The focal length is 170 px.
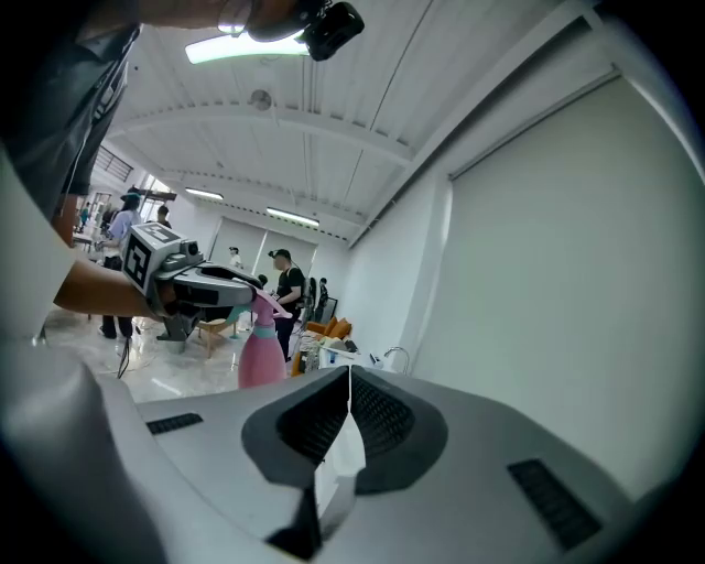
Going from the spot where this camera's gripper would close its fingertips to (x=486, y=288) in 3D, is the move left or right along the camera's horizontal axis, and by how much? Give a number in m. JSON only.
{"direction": "right", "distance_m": 0.701}

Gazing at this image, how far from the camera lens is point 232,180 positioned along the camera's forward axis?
258.6 cm

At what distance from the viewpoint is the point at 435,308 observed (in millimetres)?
1107

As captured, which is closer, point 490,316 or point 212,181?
point 490,316

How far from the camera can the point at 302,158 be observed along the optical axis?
1.824m

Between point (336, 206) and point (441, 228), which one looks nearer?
point (441, 228)

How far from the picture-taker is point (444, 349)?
2.995 ft

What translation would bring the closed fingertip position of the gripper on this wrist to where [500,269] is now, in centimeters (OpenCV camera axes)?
(73.7, -12.5, 56.3)

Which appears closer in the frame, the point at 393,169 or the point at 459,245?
the point at 459,245

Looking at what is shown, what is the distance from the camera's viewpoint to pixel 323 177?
2.194 meters

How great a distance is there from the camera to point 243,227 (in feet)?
12.840

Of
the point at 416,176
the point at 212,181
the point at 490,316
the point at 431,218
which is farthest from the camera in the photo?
the point at 212,181

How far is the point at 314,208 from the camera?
2.908 metres

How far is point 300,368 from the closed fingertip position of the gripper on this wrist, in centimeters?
155.7

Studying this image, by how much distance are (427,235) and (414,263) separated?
23.6cm

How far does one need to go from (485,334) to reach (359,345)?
1.405 metres

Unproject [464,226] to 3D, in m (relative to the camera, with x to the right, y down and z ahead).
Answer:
(0.762, -0.395, 0.993)

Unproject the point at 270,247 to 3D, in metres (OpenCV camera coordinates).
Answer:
(-2.189, -0.961, 4.084)

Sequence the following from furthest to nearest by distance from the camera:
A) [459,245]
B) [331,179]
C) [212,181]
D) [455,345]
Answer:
[212,181] > [331,179] > [459,245] > [455,345]

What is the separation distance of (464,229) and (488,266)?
0.365 metres

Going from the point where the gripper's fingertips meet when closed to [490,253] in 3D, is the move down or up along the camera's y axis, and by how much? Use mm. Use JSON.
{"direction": "up", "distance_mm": 214}

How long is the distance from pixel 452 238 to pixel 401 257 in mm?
486

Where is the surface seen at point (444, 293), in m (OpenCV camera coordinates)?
(0.622, 0.067, 1.058)

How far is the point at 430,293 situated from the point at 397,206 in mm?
1375

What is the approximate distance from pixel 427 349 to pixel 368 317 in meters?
0.883

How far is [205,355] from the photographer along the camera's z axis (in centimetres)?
146.9

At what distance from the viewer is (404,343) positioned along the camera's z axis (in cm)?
110.3
